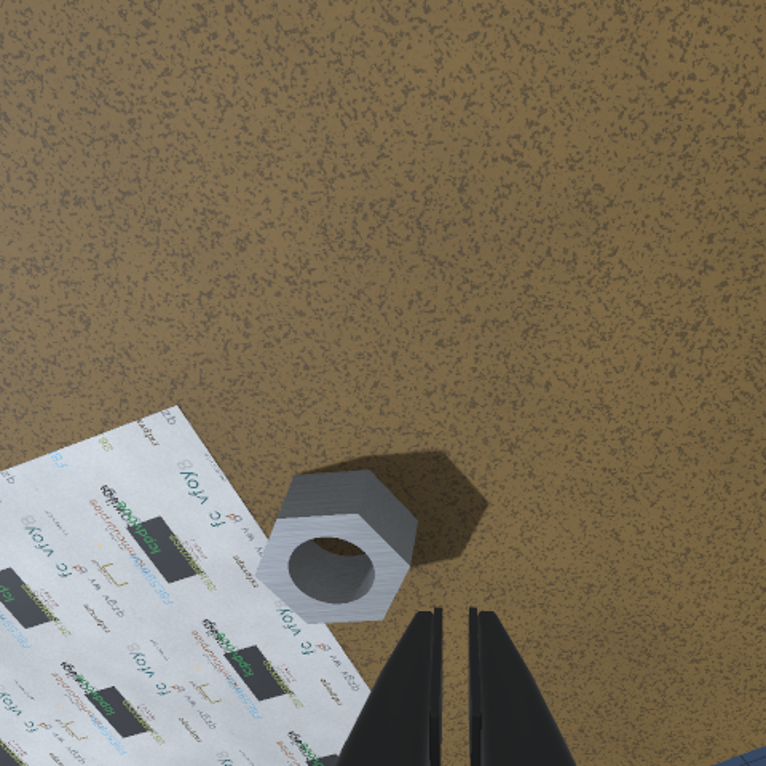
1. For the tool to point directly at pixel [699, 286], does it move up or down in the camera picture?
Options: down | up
up
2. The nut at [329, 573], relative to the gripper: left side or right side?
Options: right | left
left
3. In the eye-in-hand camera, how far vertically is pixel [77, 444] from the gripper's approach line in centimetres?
0.3 cm up.
